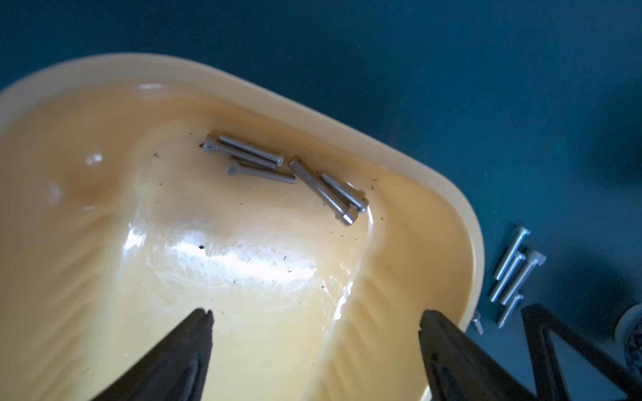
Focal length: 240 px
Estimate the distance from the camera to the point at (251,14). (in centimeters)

11 cm

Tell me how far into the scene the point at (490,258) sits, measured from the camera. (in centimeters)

18 cm

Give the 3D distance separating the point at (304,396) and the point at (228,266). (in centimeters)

11 cm

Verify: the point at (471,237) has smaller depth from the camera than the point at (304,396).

yes

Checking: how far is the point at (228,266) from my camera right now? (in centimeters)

14 cm

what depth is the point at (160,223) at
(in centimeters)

12 cm

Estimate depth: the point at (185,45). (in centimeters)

11 cm

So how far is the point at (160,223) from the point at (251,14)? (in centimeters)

10 cm

